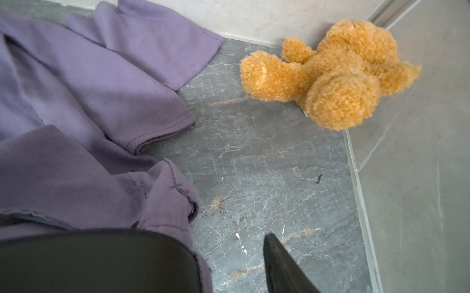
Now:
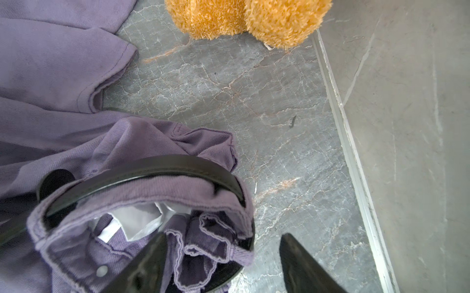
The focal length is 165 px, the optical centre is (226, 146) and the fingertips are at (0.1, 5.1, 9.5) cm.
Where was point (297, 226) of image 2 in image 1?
[314, 273]
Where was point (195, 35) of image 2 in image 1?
[256, 96]
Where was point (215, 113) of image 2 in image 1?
[258, 158]
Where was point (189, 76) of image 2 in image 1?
[242, 123]
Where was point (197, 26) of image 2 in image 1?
[261, 93]
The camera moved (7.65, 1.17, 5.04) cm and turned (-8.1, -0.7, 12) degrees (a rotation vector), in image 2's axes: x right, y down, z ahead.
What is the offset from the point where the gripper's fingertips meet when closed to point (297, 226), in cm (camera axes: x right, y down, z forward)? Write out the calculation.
Match in image 1: (314, 273)
Lens distortion: small
Without the rotation = (314, 273) rotated by (8.1, 0.7, -12) degrees = (330, 221)
Shift in x = 330 - 297 = 33 px
Pixels from centre = 330 - 226 = 104 px
Depth = (focal length × move right - pixels from centre × move ahead) / shift = (165 × 7.65 - 104 × 5.04) / 33 = (1262.25 - 524.16) / 33 = 738.09 / 33 = 22.4 cm
Right of the camera ≈ 9.6 cm
Down from the camera ≈ 10.2 cm
Offset = (right, down, depth) - fingertips = (9.6, 10.2, 22.4) - (0.1, 5.1, 9.5) = (9.5, 5.1, 12.9) cm
Between the fingers? no
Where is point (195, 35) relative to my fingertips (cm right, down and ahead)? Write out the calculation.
Match in image 1: (256, 96)
Lens distortion: small
Without the rotation = (256, 96) rotated by (8.1, 0.7, -12) degrees = (246, 63)
Shift in x = 246 - 195 = 51 px
Pixels from centre = 246 - 226 = 20 px
Depth = (focal length × move right - pixels from centre × move ahead) / shift = (165 × 7.65 - 20 × 5.04) / 51 = (1262.25 - 100.8) / 51 = 1161.45 / 51 = 22.8 cm
Right of the camera ≈ -4.3 cm
Down from the camera ≈ -14.5 cm
Offset = (right, down, depth) - fingertips = (-4.3, -14.5, 22.8) - (0.1, 5.1, 9.5) = (-4.4, -19.6, 13.3) cm
Between the fingers? no
